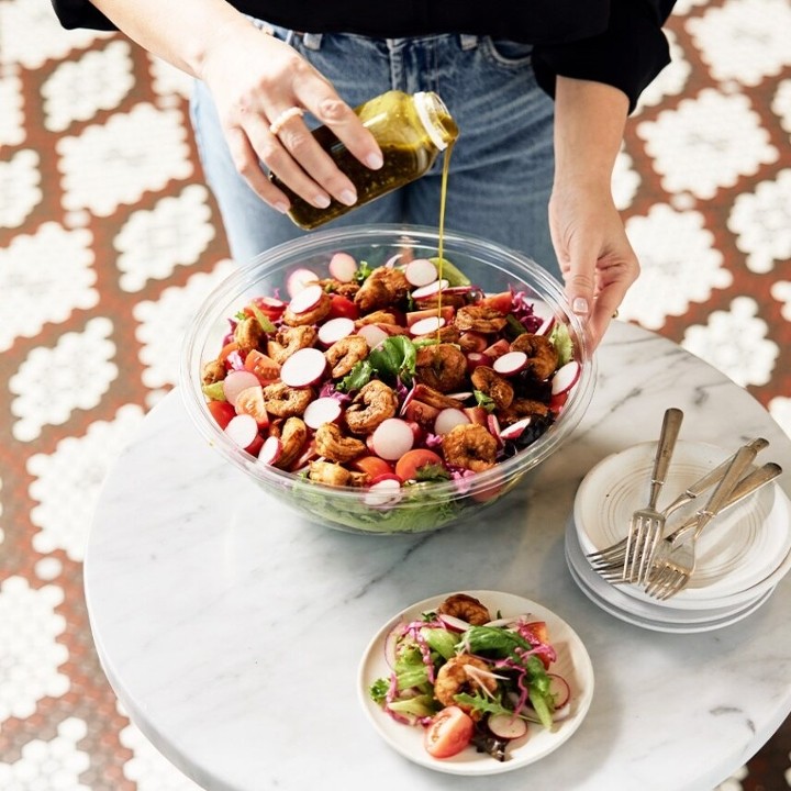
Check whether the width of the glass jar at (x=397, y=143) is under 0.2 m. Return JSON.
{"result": true}
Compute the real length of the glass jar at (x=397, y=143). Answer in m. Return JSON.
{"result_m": 0.15}
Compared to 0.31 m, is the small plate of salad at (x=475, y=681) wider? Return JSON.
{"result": false}
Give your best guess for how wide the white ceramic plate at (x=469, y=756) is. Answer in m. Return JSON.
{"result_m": 0.17}
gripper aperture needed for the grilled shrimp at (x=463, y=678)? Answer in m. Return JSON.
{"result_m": 0.04}
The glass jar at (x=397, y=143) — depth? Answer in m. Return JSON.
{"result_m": 1.37}
